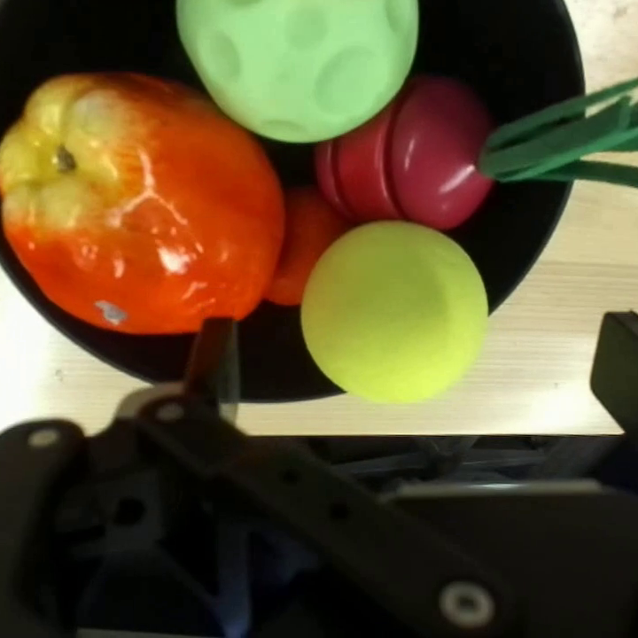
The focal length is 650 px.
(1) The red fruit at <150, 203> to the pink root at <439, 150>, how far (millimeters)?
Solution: Approx. 87mm.
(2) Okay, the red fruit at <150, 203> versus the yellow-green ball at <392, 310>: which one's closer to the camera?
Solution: The red fruit.
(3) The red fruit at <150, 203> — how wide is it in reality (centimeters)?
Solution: Approx. 7.6cm.
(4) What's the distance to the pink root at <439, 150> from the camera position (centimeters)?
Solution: Approx. 19.4cm.
